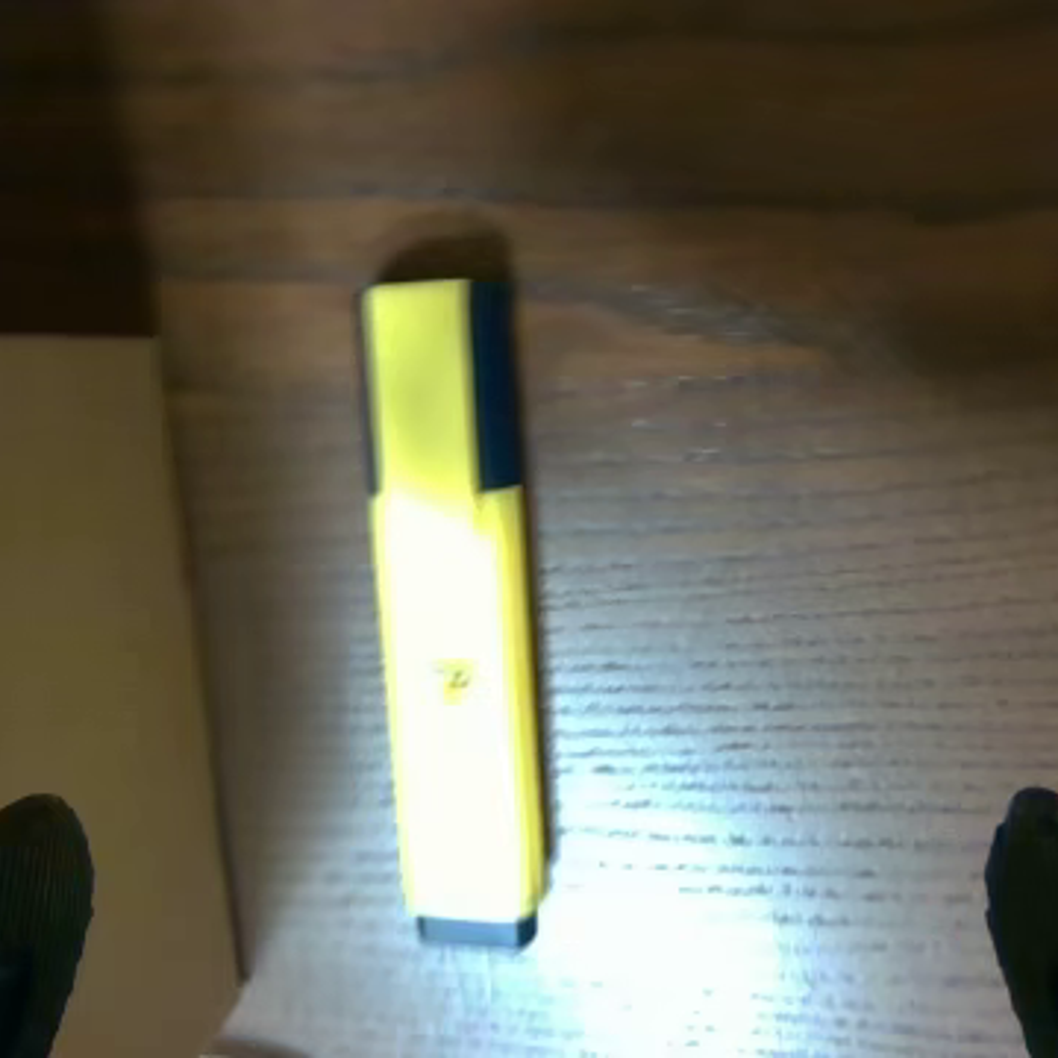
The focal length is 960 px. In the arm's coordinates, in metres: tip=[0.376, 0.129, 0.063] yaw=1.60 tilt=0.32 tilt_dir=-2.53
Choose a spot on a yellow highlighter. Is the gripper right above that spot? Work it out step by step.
Yellow highlighter: pixel (436, 324)
Going straight down, the gripper lands at: (606, 661)
Offset right in the picture ≈ -0.025 m
Offset up in the picture ≈ 0.057 m
Picture right, in the arm's axes = (cos(yaw), sin(yaw)) = (cos(1.60), sin(1.60)) = (-0.029, 1.000)
Picture up, in the arm's axes = (-sin(yaw), cos(yaw)) = (-1.000, -0.029)
Move = offset right × picture right + offset up × picture up = -0.025 × (-0.029, 1.000) + 0.057 × (-1.000, -0.029) = (-0.056, -0.027) m
New position = tip + move = (0.376, 0.129) + (-0.056, -0.027) = (0.320, 0.102) m
Distance to move = √((-0.056)² + (-0.027)²) = 0.062 m
Lined up (within 0.02 m)? 0.062 ≥ 0.02, so no
